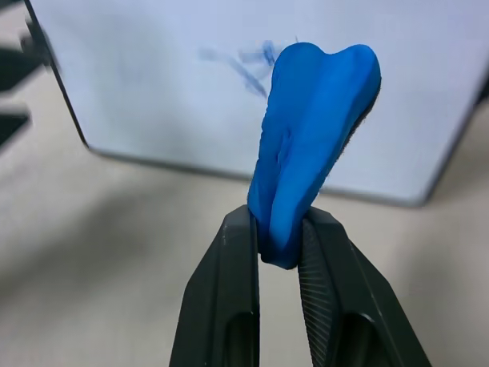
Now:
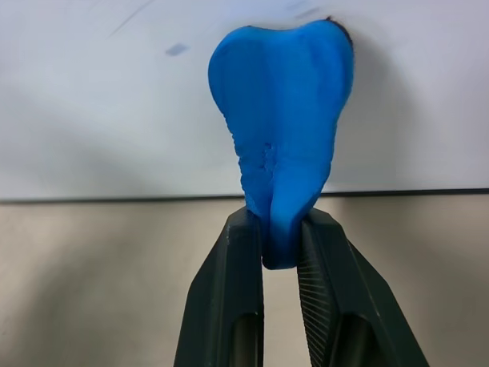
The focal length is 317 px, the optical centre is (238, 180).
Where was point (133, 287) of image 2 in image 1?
[163, 217]
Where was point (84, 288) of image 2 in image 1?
[130, 212]
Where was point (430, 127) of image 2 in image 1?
[352, 152]
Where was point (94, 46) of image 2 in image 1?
[212, 70]
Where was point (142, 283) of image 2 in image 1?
[170, 215]
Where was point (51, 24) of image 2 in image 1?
[199, 57]
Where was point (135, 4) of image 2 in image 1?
[238, 59]
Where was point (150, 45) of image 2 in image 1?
[236, 76]
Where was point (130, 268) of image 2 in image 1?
[164, 206]
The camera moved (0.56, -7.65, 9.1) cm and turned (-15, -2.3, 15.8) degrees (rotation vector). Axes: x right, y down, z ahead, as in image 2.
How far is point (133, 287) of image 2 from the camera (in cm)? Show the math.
Match in image 1: (163, 217)
Lens distortion: small
Without the rotation = (163, 217) rotated by (15, 2.3, -15.8) degrees = (178, 152)
Shift in y = 152 - 287 = -135 px
Pixels from centre = 152 - 180 = -28 px
Depth = (focal length * move down - pixels from centre * move ahead) / shift = (317 * (-7.65) - (-28) * 9.1) / (-135) = (-2425.05 - (-254.8)) / (-135) = -2170.25 / (-135) = 16.1 cm
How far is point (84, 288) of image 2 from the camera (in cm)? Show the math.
Match in image 1: (130, 212)
Lens distortion: small
Without the rotation = (130, 212) rotated by (15, 2.3, -15.8) degrees = (146, 156)
Shift in y = 156 - 288 = -132 px
Pixels from centre = 156 - 180 = -24 px
Depth = (focal length * move down - pixels from centre * move ahead) / shift = (317 * (-7.65) - (-24) * 9.1) / (-132) = (-2425.05 - (-218.4)) / (-132) = -2206.65 / (-132) = 16.7 cm
